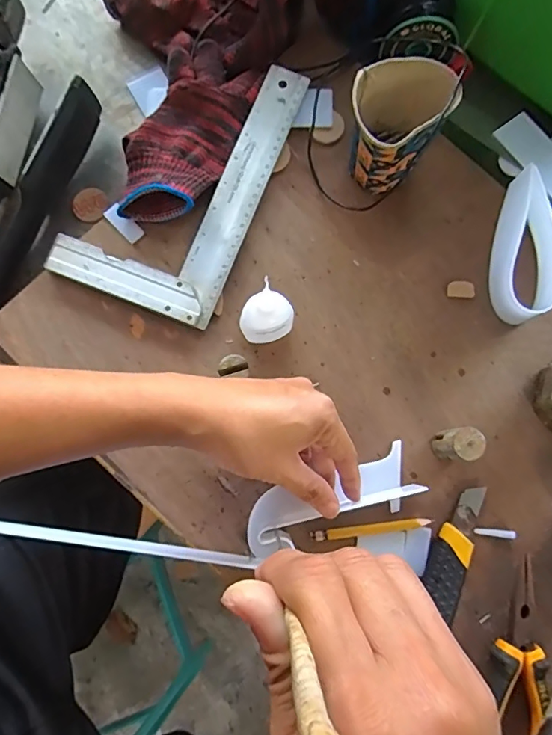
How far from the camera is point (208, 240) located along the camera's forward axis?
1.429 ft

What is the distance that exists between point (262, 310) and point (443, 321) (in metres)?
0.18

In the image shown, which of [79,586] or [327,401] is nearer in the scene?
[327,401]

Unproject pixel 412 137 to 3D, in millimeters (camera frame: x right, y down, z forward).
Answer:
(102, -172, 369)

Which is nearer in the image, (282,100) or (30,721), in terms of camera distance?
(30,721)

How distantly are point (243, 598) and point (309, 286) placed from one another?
312 mm

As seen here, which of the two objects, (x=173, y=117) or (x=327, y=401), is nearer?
(x=327, y=401)

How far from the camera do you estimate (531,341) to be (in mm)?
435

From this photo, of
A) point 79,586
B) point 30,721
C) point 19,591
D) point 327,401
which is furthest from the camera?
point 79,586

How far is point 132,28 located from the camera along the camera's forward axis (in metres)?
0.49

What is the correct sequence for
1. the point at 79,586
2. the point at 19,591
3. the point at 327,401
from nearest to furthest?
the point at 327,401 < the point at 19,591 < the point at 79,586

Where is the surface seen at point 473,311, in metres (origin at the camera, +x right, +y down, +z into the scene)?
(0.175, -0.050, 0.440)

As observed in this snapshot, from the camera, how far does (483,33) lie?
45.6 centimetres

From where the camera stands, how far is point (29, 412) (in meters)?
0.27

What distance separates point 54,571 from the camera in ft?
1.50

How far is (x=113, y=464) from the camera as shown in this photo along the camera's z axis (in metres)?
0.43

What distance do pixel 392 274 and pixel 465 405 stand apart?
5.17 inches

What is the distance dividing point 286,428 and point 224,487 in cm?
12.1

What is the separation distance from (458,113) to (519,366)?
0.806 feet

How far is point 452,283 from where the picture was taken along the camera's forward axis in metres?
0.44

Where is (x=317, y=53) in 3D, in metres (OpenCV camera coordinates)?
(0.040, -0.303, 0.475)

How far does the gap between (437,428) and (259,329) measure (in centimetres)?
17.4

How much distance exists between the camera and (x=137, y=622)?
3.610ft
